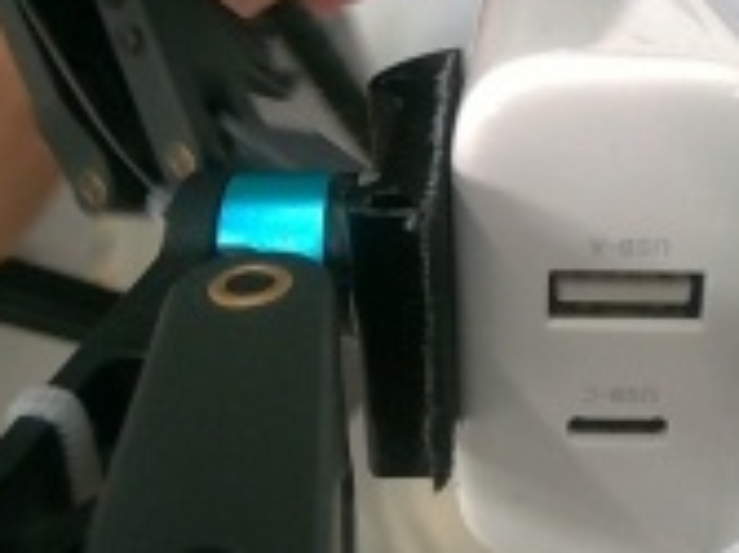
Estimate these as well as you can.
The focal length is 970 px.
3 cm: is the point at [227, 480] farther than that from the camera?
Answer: Yes
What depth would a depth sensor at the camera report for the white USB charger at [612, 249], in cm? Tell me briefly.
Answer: The white USB charger at [612, 249] is at a depth of 8.7 cm.
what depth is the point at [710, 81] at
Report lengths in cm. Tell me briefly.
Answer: The estimated depth of the point at [710, 81] from the camera is 8.0 cm.
